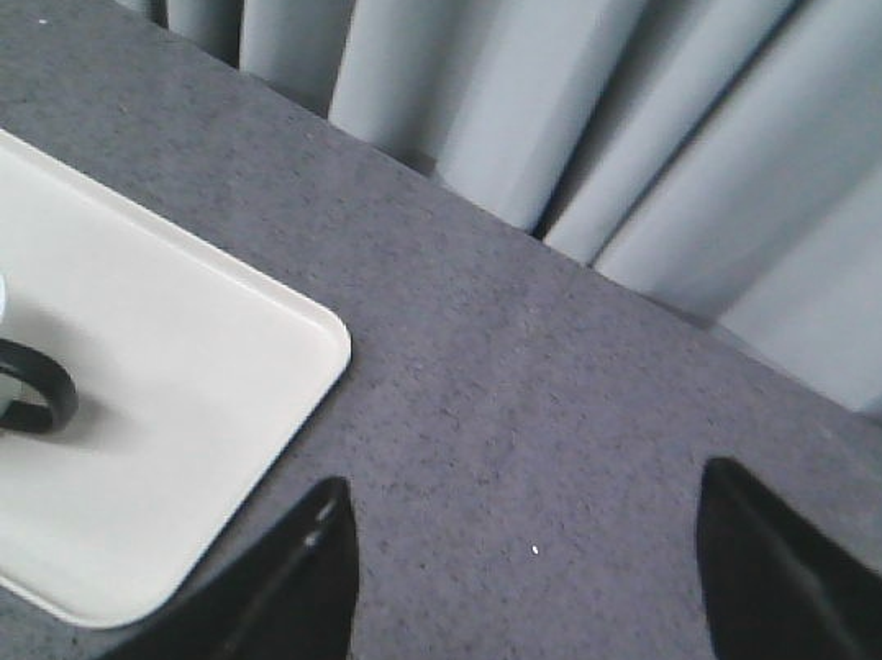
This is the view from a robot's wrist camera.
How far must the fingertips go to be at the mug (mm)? 334 millimeters
